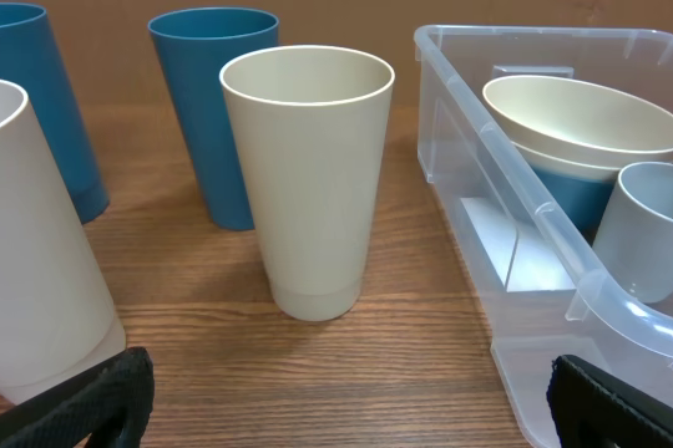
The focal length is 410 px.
Operator: Suppose the gripper grabbed at its current spot and missed the dark blue cup at <185, 45>; from the camera's view, was the dark blue cup at <185, 45> to the left or right of the miss?
Robot: left
Operator: If the two vertical halves of the frame changed places, would the dark blue cup at <185, 45> be found to the right of the centre line?
Robot: yes
